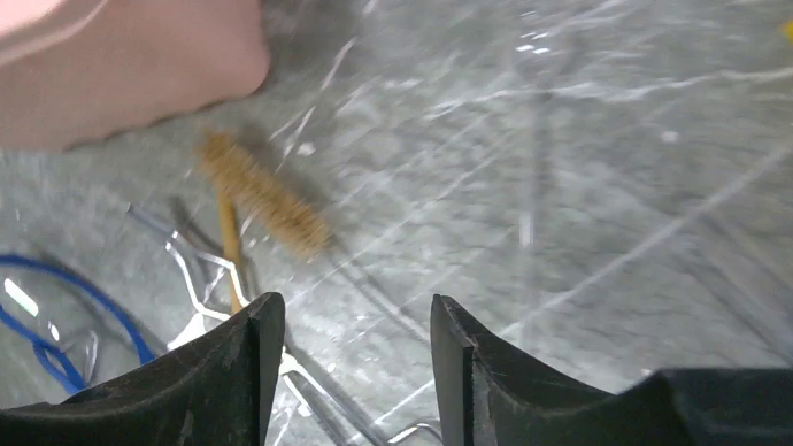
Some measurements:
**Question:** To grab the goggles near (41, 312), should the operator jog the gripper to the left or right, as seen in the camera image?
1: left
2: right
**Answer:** 1

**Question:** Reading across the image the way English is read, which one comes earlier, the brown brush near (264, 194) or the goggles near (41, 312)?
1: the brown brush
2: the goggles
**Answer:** 2

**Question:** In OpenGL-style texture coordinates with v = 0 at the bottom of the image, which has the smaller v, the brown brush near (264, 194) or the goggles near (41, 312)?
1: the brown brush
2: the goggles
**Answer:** 2

